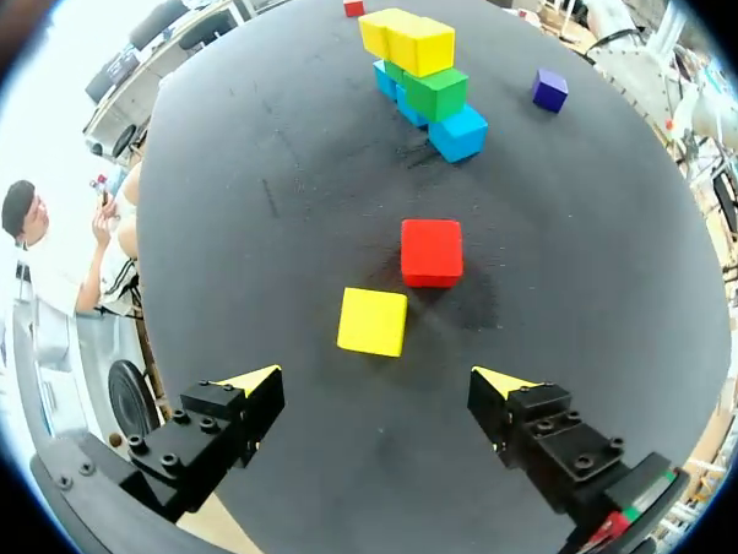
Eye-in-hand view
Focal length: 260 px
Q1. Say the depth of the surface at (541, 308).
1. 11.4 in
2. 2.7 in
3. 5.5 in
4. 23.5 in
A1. 3

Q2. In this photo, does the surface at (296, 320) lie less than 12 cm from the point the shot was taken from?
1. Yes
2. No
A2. 2

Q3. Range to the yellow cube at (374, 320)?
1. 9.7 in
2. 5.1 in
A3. 2

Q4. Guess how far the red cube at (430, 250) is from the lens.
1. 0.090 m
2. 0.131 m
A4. 2

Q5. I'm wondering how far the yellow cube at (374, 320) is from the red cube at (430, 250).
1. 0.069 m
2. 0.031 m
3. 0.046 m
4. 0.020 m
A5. 3

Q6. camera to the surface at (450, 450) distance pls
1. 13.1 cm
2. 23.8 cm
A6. 1

